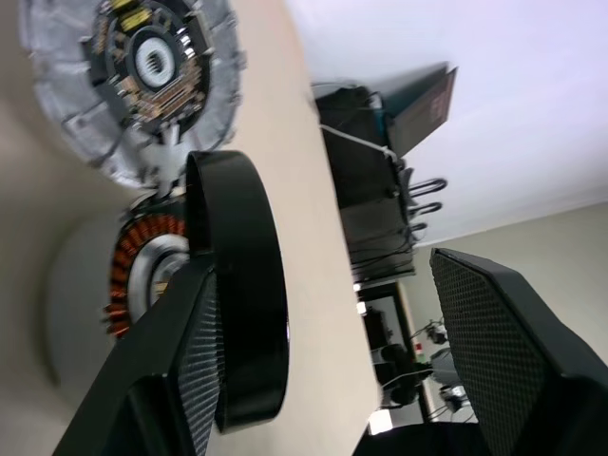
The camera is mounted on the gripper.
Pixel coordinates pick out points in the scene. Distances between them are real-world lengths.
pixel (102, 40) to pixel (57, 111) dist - 29mm
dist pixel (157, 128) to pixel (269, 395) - 105mm
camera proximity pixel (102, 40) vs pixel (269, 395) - pixel (269, 395)
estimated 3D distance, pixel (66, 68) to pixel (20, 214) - 48mm
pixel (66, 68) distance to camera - 107mm
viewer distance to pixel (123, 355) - 62mm
